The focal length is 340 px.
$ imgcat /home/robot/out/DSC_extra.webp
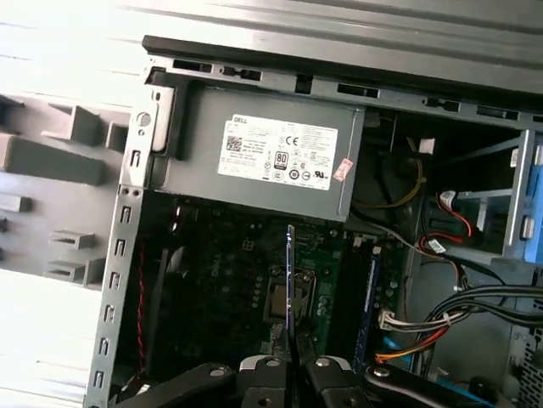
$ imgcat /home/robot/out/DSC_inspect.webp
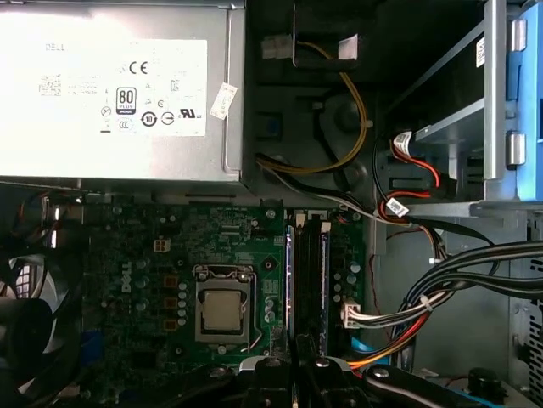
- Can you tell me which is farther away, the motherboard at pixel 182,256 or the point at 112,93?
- the motherboard at pixel 182,256
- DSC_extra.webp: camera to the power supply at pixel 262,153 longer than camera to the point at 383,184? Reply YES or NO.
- NO
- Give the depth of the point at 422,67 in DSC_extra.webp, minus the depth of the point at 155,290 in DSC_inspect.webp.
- 97 millimeters
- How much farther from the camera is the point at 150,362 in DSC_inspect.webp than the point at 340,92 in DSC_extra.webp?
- 59 millimeters
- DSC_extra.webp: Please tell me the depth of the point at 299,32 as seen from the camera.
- 389 millimeters
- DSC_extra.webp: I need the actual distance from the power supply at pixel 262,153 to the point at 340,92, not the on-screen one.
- 66 millimeters
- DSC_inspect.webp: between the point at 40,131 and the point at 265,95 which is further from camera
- the point at 265,95
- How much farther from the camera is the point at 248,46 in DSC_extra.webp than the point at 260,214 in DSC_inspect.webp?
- 104 millimeters
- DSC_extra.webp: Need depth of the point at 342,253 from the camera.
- 367 millimeters
